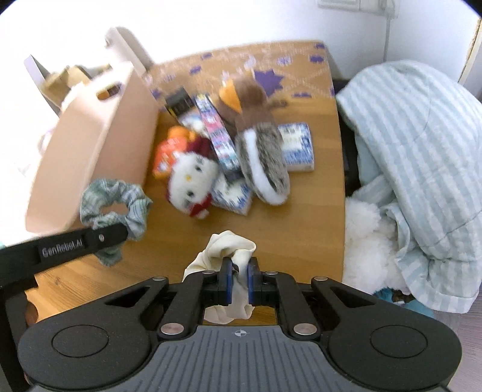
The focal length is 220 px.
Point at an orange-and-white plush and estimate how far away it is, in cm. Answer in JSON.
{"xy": [193, 176], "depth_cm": 22.5}
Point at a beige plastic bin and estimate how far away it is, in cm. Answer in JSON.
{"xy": [109, 151], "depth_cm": 23.1}
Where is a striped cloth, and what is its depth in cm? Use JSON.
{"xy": [419, 123], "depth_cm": 19.9}
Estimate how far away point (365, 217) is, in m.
0.260
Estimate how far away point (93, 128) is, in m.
0.364
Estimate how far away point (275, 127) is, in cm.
24.0
